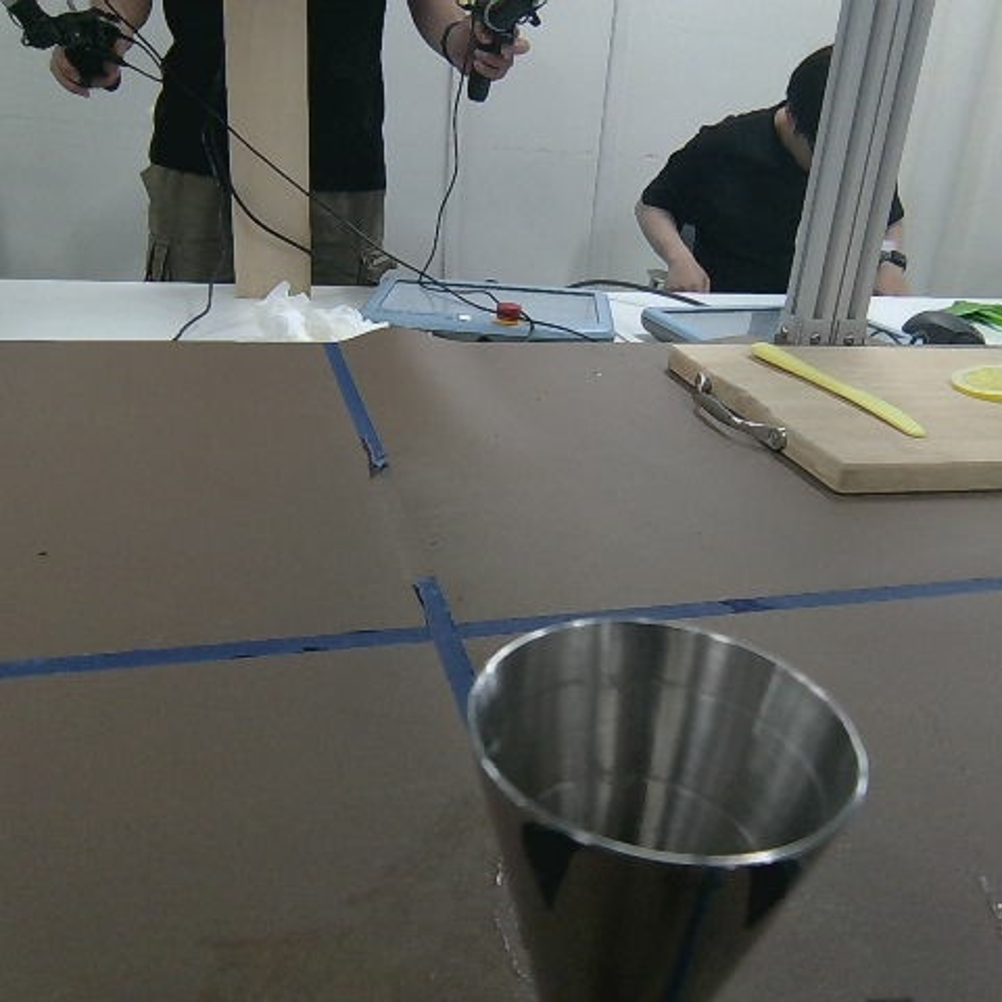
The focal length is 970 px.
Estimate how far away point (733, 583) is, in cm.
40.9
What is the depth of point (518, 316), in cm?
110.1
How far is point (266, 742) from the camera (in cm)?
29.0
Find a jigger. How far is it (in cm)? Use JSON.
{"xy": [671, 773], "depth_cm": 14.3}
